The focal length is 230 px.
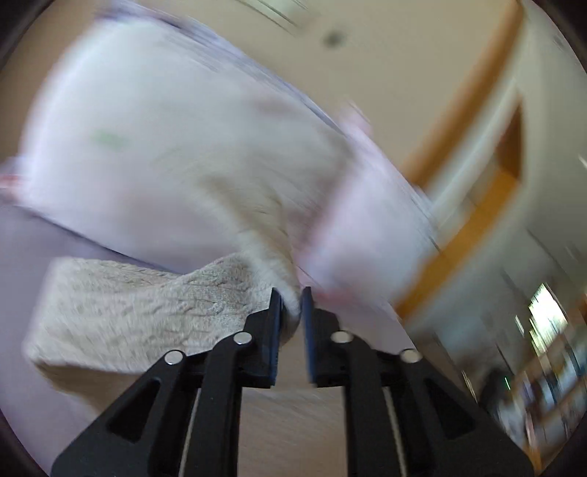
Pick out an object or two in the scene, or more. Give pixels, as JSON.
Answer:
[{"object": "cream cable-knit sweater sleeve", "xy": [154, 305]}]

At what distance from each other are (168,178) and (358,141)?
12.93 inches

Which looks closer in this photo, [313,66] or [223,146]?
[223,146]

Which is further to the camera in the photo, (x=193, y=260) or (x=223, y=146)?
(x=193, y=260)

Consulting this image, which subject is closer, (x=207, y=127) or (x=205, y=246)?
(x=207, y=127)

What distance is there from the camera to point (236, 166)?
0.853ft

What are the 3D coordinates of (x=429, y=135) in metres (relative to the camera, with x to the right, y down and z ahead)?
(0.394, -0.300, 0.512)

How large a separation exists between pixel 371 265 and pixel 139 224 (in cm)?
43.7

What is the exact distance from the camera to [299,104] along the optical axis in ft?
0.91

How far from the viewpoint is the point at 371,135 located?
1.515 ft

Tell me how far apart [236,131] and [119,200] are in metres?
0.16

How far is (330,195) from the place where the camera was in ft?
1.26

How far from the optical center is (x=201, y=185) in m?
0.24

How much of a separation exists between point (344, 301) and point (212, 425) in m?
0.50

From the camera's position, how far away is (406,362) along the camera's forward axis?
59 mm

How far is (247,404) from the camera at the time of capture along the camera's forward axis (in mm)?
187

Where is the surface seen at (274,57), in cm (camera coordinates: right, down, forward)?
(-3.2, -31.8, 29.8)

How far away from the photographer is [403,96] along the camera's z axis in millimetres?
418
